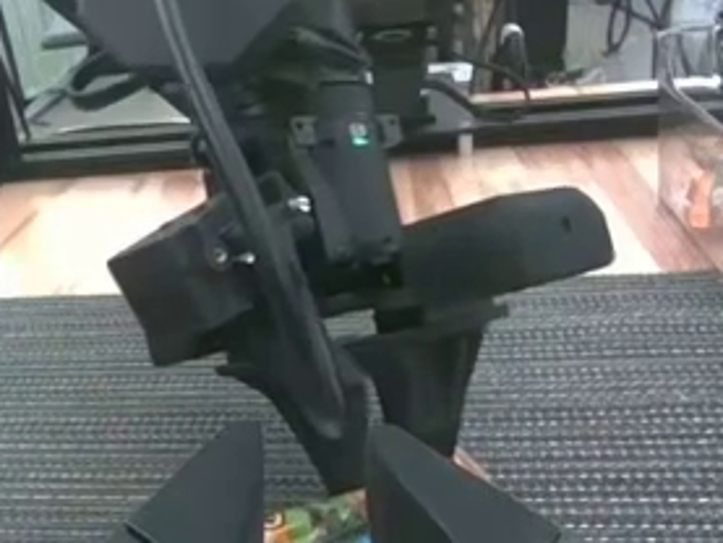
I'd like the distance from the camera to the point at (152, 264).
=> 27.6 centimeters.
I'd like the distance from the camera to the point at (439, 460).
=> 9.5 centimeters.
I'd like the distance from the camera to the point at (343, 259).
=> 29.9 centimeters.
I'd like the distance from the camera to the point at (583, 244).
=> 28.4 centimeters.
